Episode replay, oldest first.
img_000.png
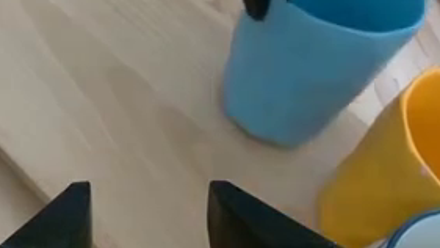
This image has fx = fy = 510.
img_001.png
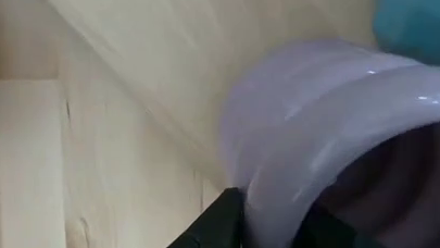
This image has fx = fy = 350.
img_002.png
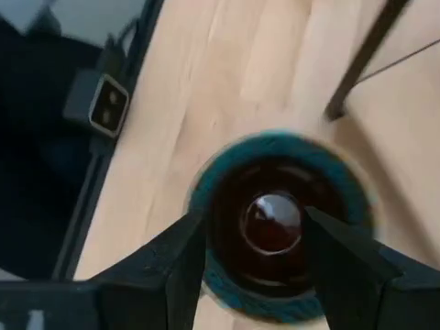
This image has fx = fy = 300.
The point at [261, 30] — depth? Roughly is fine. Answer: 290 mm
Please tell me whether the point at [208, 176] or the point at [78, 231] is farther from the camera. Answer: the point at [78, 231]
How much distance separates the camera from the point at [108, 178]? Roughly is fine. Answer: 280 mm
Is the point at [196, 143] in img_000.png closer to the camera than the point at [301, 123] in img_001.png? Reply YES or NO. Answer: NO
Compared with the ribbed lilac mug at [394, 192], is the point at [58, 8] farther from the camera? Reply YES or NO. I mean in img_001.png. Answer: YES
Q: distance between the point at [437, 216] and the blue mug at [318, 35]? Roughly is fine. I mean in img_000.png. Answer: 98 mm
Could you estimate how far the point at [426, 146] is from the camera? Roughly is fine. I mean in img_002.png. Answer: 210 mm
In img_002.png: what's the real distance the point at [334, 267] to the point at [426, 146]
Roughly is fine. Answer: 183 mm
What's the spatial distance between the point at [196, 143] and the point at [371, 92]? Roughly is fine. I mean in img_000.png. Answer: 199 mm
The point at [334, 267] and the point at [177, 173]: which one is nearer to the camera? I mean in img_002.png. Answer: the point at [334, 267]
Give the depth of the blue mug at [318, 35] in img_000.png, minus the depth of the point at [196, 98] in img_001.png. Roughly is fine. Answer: 72 mm
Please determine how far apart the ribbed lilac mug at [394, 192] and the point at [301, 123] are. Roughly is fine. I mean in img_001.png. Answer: 73 mm
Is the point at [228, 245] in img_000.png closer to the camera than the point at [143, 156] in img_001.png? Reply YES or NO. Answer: YES
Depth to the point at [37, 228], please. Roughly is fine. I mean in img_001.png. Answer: 230 mm
